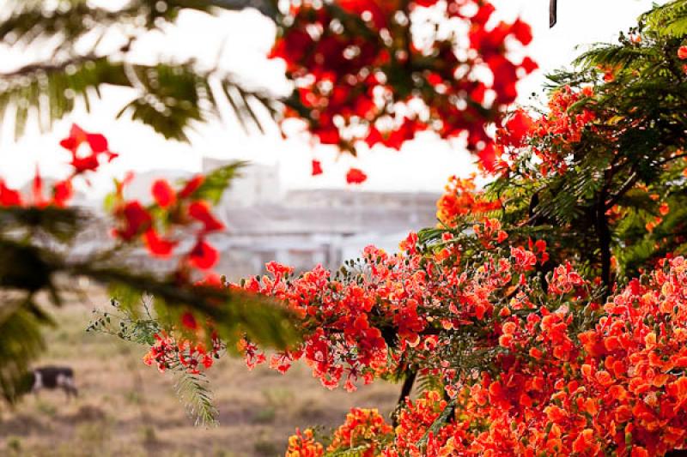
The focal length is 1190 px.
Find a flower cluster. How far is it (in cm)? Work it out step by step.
Position in the image: (170, 221)
Endpoints: (115, 201), (218, 253)
Size in pixels = √((218 - 115)² + (253 - 201)²) = 115 px
Real size ≈ 16.4 cm
Distance = focal length × real size / size in pixels = 1190 × 16.4 / 115 = 169.7 cm
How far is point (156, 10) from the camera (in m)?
1.838
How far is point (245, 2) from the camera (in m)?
1.781
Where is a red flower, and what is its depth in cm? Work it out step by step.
Position in the image: (94, 146)
Endpoints: (69, 136), (109, 160)
Size in pixels = √((109 - 69)² + (160 - 136)²) = 47 px
Real size ≈ 7.3 cm
Distance = focal length × real size / size in pixels = 1190 × 7.3 / 47 = 184.8 cm
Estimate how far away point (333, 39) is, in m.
1.775
